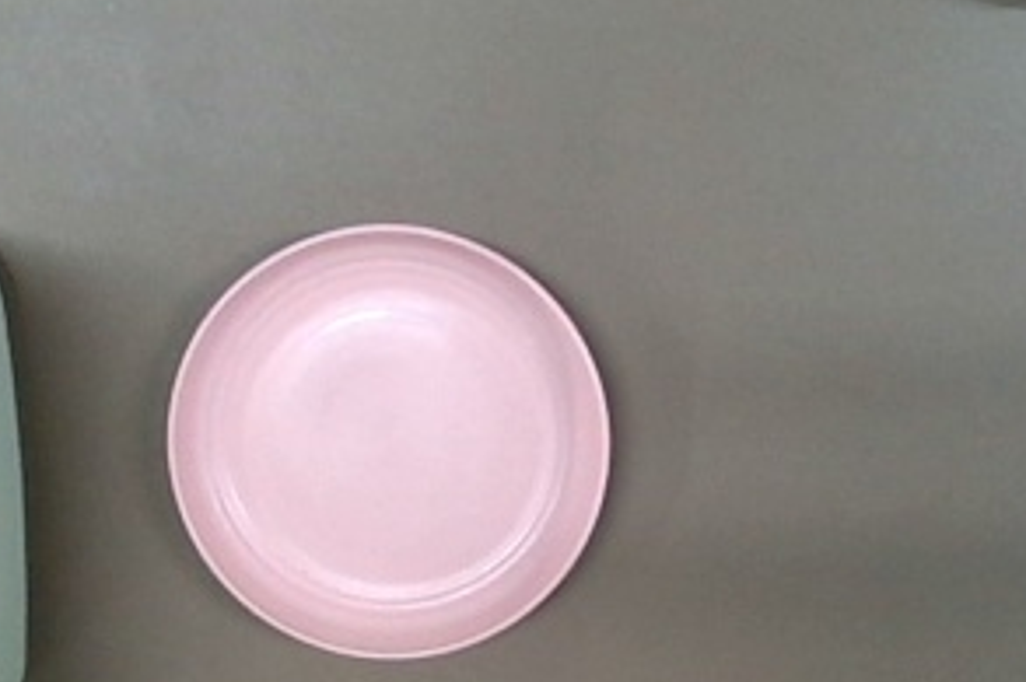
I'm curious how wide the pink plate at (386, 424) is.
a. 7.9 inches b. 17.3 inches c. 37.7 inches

a

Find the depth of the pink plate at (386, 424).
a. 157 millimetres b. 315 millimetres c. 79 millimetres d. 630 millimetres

d

